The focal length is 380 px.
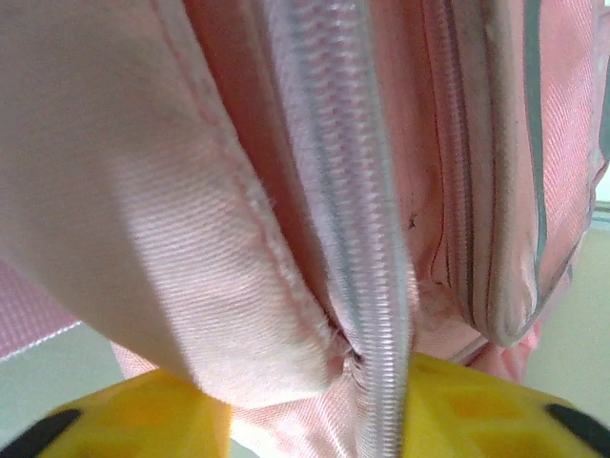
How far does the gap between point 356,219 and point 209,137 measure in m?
0.028

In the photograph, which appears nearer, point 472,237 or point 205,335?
point 205,335

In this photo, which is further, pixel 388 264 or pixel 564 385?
pixel 564 385

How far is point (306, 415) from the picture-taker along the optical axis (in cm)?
9.6

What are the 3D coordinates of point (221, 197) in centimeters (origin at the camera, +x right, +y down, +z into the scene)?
(-1.4, -0.5, 6.2)

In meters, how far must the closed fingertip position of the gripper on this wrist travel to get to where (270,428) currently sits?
0.026

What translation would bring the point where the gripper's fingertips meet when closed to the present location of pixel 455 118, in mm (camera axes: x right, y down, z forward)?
(36, -62, 1)

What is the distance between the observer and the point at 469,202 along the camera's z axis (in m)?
0.103

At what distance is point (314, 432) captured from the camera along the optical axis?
0.100m

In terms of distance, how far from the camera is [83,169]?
60 millimetres

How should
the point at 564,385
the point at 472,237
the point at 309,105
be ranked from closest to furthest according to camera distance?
the point at 309,105
the point at 472,237
the point at 564,385

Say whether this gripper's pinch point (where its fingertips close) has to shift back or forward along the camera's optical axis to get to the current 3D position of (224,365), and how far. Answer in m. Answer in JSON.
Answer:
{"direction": "back", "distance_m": 0.021}

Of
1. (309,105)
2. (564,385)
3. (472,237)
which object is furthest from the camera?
(564,385)

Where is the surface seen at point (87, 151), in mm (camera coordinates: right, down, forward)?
(-35, -12, 59)

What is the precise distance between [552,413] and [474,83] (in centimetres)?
7.2

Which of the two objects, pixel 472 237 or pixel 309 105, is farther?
pixel 472 237

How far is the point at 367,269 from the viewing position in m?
0.069

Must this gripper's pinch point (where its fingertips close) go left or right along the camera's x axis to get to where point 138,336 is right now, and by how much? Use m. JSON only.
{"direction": "left", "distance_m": 0.035}

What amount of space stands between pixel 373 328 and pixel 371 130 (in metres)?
0.037

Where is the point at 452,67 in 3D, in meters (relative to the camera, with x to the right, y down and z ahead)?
(0.035, -0.039, 0.090)

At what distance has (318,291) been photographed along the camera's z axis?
0.074 metres

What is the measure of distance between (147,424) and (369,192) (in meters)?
0.053

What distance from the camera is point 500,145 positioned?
94 millimetres

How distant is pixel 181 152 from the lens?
0.059 metres

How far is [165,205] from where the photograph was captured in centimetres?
6.2
